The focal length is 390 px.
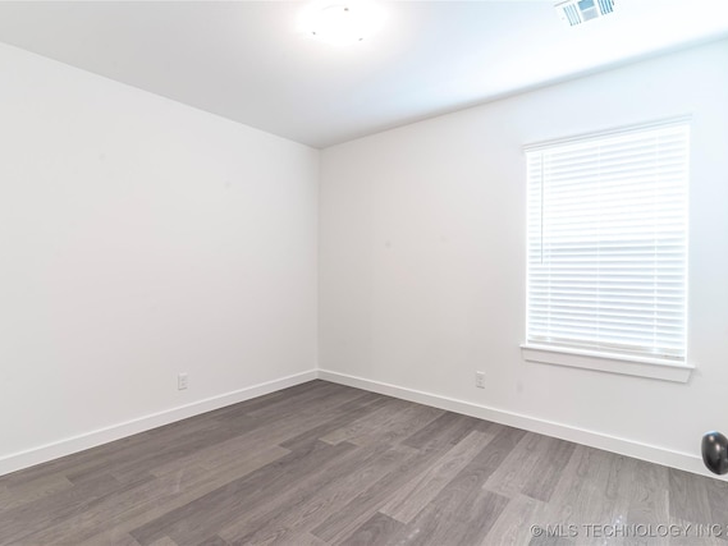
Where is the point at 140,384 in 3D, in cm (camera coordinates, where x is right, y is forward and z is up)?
(-176, 299, -87)

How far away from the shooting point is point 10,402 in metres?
2.37

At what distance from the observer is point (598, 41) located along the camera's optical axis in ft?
7.78

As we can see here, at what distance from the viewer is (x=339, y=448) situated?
2.75 meters

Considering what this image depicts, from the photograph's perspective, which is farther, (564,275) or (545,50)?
(564,275)

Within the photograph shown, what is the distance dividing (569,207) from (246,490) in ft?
9.47

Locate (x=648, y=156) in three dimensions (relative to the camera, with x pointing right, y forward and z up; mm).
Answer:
(1872, 2602, 768)

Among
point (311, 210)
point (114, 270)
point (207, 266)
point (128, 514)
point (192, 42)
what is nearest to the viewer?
point (128, 514)

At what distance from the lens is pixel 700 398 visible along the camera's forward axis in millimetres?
2427

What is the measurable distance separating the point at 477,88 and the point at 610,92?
2.93 feet

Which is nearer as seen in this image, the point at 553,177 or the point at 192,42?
the point at 192,42

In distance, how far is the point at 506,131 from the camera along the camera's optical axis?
3171mm

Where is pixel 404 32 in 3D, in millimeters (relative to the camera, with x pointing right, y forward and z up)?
(238, 2271, 1408)

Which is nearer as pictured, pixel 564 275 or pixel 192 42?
pixel 192 42

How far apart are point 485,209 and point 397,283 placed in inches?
43.8

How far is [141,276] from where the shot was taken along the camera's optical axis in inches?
118

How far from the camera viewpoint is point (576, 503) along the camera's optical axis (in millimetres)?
2122

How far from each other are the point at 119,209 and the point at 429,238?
8.46 ft

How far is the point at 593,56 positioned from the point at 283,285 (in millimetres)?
3251

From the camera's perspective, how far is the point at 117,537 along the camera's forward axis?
180cm

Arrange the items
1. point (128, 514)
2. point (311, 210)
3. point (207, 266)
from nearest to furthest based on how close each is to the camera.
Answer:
point (128, 514), point (207, 266), point (311, 210)

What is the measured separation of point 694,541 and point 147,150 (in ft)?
13.6

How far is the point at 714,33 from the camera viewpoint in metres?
2.31
